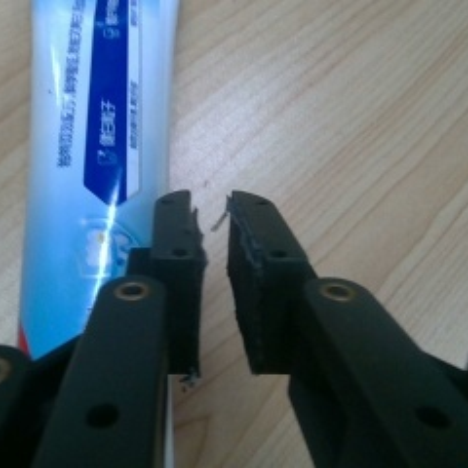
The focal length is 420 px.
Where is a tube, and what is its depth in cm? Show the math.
Position in the image: (82, 147)
Edges: (30, 176), (164, 181)
Span in pixels = sqrt((164 - 30)^2 + (181 - 176)^2) = 134 px
Actual span ≈ 3.7 cm
Distance = focal length * actual span / span in pixels = 420 * 3.7 / 134 = 11.6 cm
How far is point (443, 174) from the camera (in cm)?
15.4
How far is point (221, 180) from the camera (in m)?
0.145
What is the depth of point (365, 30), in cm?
17.2
